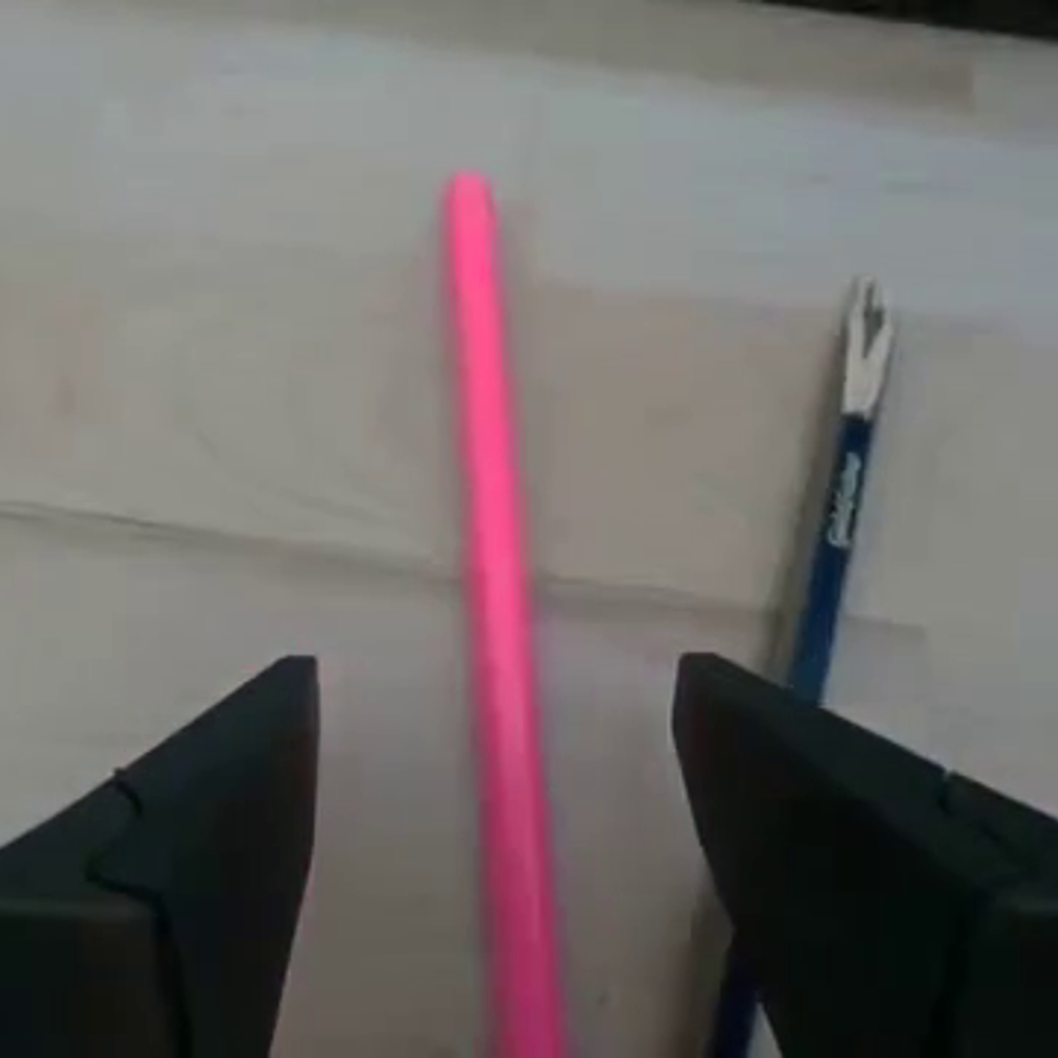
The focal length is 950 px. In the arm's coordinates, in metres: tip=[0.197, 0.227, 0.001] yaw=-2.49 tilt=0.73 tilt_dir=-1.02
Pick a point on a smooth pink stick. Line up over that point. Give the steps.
Smooth pink stick: at (492, 559)
Where the gripper would land: (484, 726)
Gap right in the image: about 0.002 m
Gap up in the image: about 0.022 m
Image right, in the arm's axes = (cos(yaw), sin(yaw)) = (cos(-2.49), sin(-2.49)) = (-0.795, -0.606)
Image up, in the arm's axes = (-sin(yaw), cos(yaw)) = (0.606, -0.795)
Move = gap right * image right + gap up * image up = 0.002 * (-0.795, -0.606) + 0.022 * (0.606, -0.795) = (0.012, -0.019) m
Goal = tip + move = (0.197, 0.227) + (0.012, -0.019) = (0.209, 0.208) m
Length of the move = sqrt(0.012^2 + (-0.019)^2) = 0.022 m
Lined up already (within 0.02 m)? 0.022 >= 0.02, so no
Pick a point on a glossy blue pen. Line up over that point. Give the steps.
Glossy blue pen: at (836, 530)
Where the gripper would land: (484, 726)
Gap right in the image: about 0.053 m
Gap up in the image: about 0.028 m
Image right, in the arm's axes = (cos(yaw), sin(yaw)) = (cos(-2.49), sin(-2.49)) = (-0.795, -0.606)
Image up, in the arm's axes = (-sin(yaw), cos(yaw)) = (0.606, -0.795)
Move = gap right * image right + gap up * image up = 0.053 * (-0.795, -0.606) + 0.028 * (0.606, -0.795) = (-0.025, -0.054) m
Goal = tip + move = (0.197, 0.227) + (-0.025, -0.054) = (0.172, 0.173) m
Length of the move = sqrt((-0.025)^2 + (-0.054)^2) = 0.060 m
Lined up already (within 0.02 m)? 0.060 >= 0.02, so no
